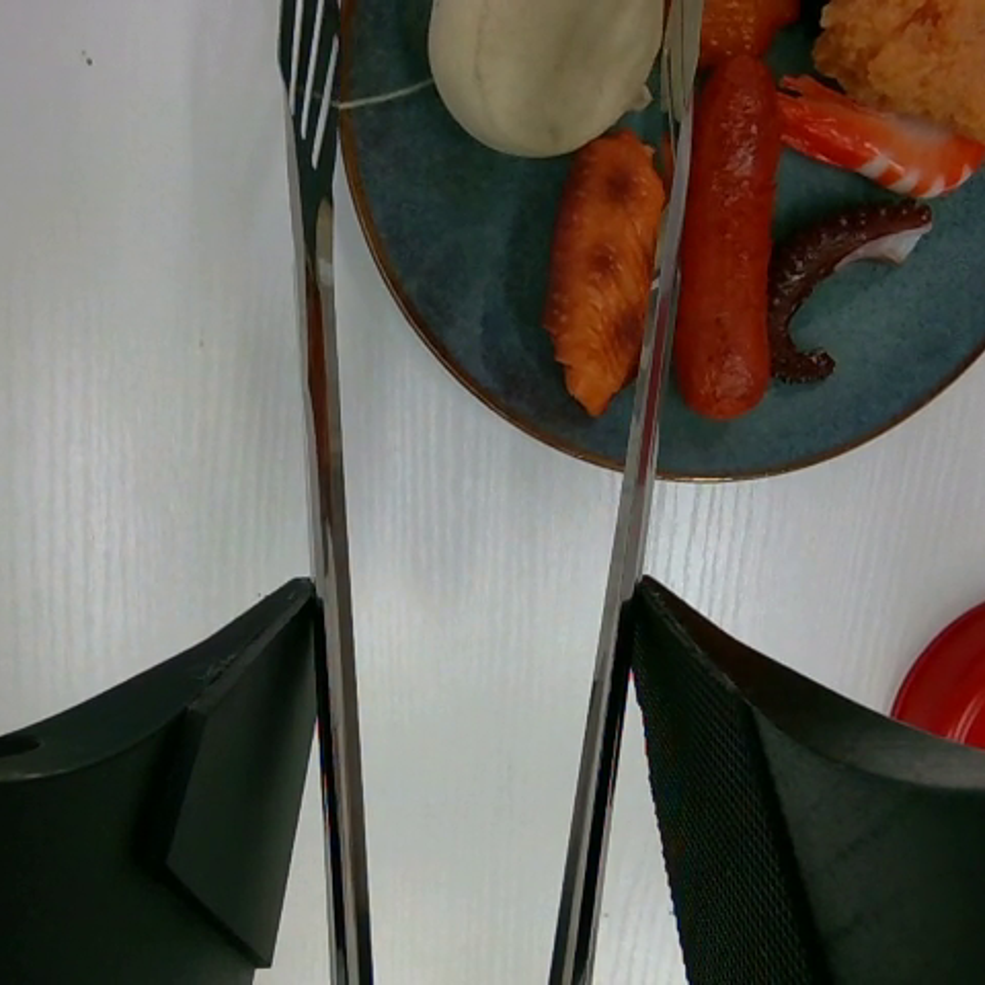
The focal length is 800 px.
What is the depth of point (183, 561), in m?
0.257
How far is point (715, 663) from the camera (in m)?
0.101
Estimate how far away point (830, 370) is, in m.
0.238
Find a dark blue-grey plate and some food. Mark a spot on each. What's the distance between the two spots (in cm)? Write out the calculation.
Dark blue-grey plate: pixel (458, 216), depth ≈ 22.6 cm
Food: pixel (534, 76), depth ≈ 19.4 cm
Difference across the image ≈ 3.0 cm
Depth difference = 22.6 - 19.4 = 3.2 cm
Straight-line distance = √(difference across the image² + depth difference²) = √(3.0² + 3.2²) = 4.4 cm
